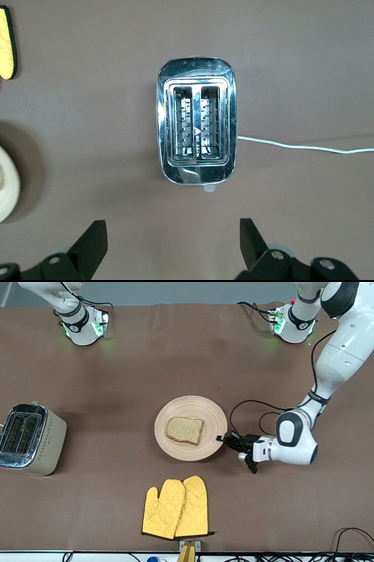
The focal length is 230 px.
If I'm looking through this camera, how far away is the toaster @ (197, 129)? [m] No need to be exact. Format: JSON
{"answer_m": 0.44}
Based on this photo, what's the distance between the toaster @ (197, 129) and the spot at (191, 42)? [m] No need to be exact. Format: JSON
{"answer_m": 0.28}
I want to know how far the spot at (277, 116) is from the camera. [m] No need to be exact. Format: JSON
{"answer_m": 0.61}
